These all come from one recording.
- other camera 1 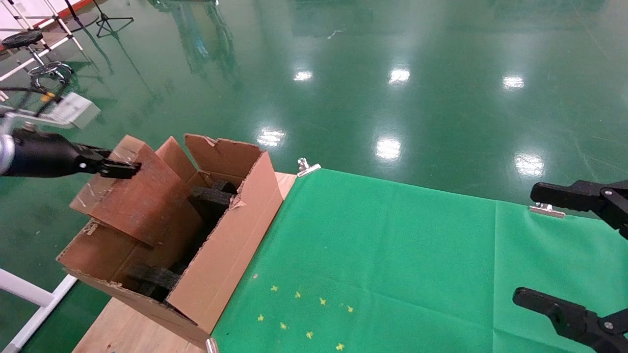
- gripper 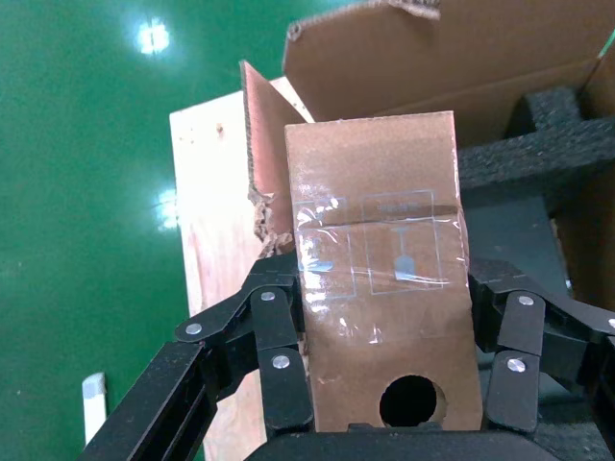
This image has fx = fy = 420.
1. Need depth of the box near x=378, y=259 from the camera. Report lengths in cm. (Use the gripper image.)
13.3
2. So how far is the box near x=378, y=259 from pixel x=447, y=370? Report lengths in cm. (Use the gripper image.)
4.2
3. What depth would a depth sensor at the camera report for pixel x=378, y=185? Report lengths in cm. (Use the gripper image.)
13.4
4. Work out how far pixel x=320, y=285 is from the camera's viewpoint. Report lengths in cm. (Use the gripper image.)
13.5
